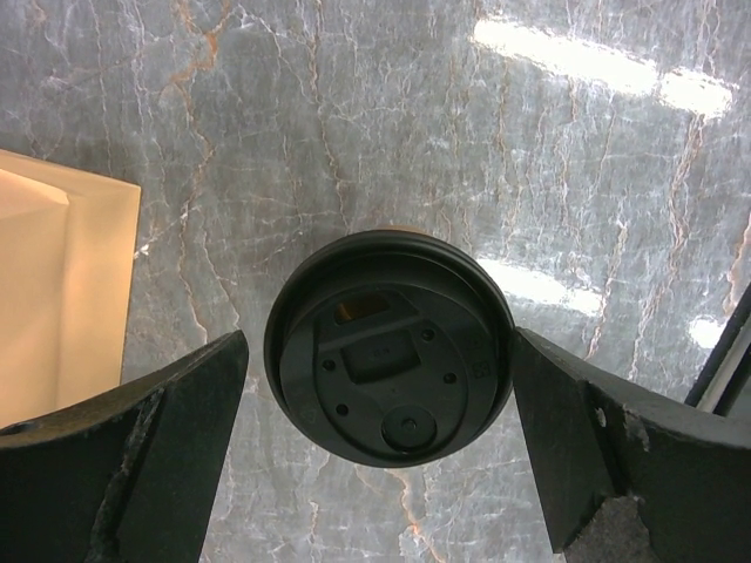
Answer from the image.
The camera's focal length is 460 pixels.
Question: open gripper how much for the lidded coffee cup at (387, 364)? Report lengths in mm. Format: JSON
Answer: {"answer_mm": 82}

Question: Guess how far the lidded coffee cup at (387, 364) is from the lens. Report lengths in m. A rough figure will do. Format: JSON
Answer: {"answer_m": 0.15}

